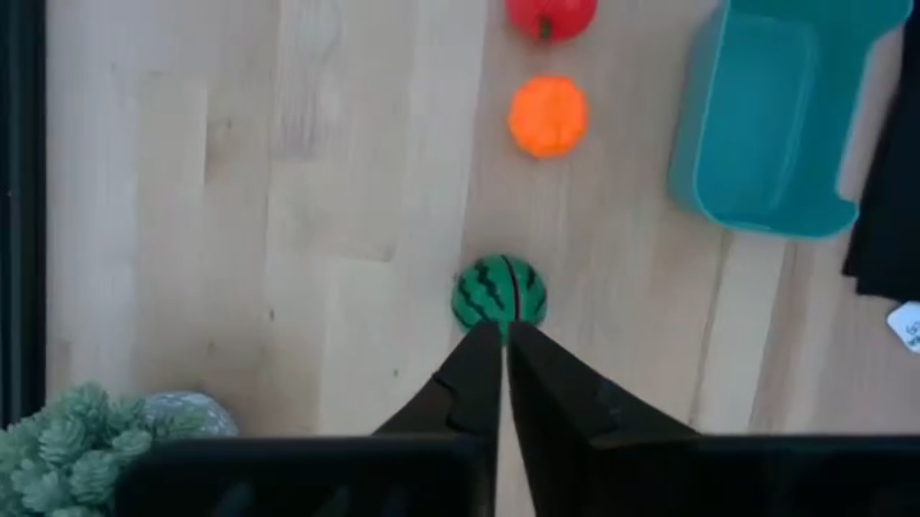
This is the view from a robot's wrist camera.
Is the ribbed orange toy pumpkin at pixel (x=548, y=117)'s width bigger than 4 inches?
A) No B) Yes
A) No

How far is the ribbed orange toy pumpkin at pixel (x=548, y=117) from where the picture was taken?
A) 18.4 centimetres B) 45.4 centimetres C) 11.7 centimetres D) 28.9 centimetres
D) 28.9 centimetres

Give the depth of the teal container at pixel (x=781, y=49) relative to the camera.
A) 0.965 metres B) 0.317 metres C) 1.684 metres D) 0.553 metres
B) 0.317 metres

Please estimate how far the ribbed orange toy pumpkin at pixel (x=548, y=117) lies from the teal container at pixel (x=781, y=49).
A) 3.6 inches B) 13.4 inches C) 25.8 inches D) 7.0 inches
D) 7.0 inches

